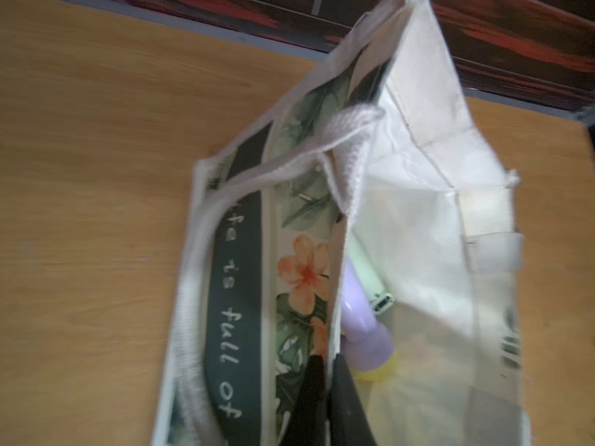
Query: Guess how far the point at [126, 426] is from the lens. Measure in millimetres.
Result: Depth: 263 millimetres.
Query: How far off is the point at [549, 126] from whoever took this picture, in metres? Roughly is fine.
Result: Roughly 0.54 metres from the viewpoint.
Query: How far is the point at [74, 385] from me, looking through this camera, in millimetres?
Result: Somewhere near 262 millimetres.
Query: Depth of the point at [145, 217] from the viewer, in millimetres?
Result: It's roughly 309 millimetres from the lens.
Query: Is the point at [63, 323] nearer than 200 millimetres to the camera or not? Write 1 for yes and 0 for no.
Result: 0
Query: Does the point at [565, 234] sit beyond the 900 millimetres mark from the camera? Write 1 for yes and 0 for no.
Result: 0
